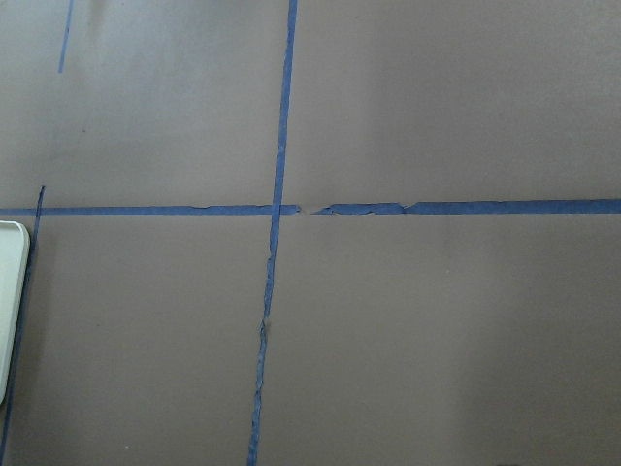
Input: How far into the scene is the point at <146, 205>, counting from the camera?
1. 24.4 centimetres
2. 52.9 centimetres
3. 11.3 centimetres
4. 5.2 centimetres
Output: 2
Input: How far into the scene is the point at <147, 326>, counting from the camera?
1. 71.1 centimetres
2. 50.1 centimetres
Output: 2
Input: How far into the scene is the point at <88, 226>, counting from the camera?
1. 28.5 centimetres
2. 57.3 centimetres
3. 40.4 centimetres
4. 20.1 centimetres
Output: 2
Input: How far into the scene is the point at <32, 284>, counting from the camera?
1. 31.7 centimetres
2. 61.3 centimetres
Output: 2
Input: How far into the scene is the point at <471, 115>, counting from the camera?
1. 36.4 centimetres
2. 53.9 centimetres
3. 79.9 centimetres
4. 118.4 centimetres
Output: 1
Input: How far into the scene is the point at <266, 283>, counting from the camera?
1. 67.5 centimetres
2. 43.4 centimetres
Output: 2
